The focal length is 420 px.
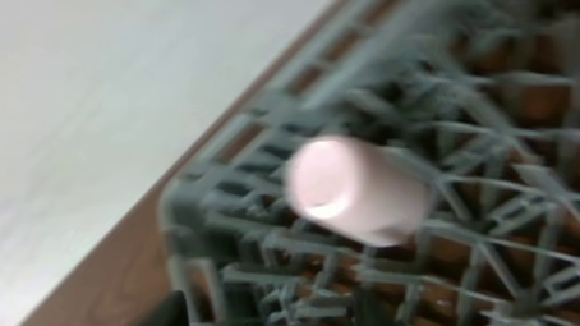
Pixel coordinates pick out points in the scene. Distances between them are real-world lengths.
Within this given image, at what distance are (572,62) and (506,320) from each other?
17.0cm

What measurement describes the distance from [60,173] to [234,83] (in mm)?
247

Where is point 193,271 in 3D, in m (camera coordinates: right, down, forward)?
(-0.087, 0.097, 0.364)

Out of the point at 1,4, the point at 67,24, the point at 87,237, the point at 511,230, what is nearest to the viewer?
the point at 511,230

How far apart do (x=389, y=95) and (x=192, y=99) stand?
0.23 metres

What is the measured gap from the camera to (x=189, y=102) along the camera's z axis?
0.49 m

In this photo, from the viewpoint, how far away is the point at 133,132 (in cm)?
49.4

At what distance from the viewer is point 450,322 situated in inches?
11.60

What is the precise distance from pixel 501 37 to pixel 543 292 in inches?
6.96

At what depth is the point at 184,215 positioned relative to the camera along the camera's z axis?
397mm

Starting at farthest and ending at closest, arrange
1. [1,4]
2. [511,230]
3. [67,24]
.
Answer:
[67,24] > [1,4] > [511,230]

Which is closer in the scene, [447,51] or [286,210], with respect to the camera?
[447,51]

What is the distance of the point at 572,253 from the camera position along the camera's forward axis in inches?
9.95

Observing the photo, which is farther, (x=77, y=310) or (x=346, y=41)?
(x=77, y=310)

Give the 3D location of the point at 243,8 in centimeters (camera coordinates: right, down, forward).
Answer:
(-4.7, -15.5, 41.5)

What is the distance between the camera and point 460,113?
31.5cm

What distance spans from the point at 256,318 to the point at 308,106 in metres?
0.20

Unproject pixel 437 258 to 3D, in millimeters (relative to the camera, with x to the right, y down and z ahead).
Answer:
(107, 70, 309)

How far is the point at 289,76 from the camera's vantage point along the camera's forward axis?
12.96 inches

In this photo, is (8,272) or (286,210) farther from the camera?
(8,272)

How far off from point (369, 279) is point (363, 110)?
14.3 cm

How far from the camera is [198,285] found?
360 mm

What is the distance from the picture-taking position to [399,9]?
0.31m
